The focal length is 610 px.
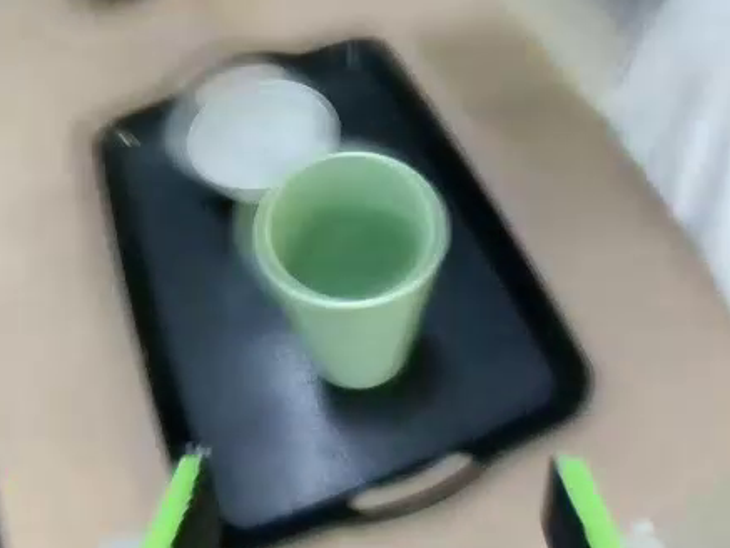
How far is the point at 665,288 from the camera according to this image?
0.441 meters

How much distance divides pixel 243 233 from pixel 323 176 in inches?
7.13

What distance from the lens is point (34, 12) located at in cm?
65.0

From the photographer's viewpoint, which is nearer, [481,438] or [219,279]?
[481,438]

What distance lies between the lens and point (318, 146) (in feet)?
1.484

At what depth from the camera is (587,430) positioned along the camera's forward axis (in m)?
0.391

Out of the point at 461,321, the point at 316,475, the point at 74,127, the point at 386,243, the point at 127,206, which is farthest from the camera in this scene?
the point at 74,127

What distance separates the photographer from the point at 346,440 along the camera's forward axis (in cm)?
39.3

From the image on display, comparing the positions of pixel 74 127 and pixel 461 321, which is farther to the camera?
pixel 74 127

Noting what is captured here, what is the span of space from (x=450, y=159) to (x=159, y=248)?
9.64 inches

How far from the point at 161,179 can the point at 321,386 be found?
23.5 cm

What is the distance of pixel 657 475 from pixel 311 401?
0.248 m

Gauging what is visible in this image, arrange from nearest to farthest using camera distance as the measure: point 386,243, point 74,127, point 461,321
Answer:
1. point 386,243
2. point 461,321
3. point 74,127

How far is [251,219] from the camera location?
1.563 ft

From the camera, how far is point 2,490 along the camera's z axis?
38.0 centimetres

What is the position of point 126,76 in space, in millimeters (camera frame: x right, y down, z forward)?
(-247, -206, 574)

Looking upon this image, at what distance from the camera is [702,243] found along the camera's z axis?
45.8 centimetres

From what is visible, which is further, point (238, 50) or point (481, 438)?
point (238, 50)

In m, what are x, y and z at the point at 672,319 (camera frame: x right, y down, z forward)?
(0.239, 0.034, 0.429)

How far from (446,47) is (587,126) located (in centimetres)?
16.1

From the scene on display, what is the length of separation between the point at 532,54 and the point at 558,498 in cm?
53.8

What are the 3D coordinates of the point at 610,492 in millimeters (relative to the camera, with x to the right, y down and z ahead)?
(166, 147, 369)

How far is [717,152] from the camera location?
42.7 cm
